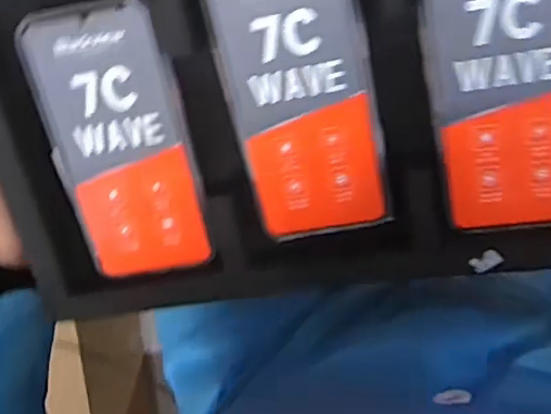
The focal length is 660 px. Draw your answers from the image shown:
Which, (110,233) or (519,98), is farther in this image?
(110,233)

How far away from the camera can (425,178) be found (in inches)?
14.90

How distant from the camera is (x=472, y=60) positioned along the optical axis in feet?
1.123

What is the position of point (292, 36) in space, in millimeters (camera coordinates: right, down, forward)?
(9, -91, 349)

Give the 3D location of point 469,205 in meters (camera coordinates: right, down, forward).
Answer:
(0.110, -0.001, 0.377)

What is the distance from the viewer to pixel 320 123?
1.206ft

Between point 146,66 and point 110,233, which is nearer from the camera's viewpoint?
point 146,66

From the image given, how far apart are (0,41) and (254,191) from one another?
16.4 centimetres

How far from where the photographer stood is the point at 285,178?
0.385m

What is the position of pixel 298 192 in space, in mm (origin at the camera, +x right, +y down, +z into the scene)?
(14, -8, 389)

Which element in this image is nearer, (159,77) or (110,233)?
(159,77)

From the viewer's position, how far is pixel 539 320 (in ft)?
1.286

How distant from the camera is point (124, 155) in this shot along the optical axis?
0.386m

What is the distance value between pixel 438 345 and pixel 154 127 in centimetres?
20.5

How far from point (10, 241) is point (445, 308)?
0.276m

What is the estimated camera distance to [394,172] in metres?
0.385

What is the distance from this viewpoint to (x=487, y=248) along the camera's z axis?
0.382 m

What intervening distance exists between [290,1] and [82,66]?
0.397 feet

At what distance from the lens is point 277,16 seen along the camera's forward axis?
0.345 metres

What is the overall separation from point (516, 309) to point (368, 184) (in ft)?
0.395

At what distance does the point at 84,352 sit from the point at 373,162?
2.317 ft
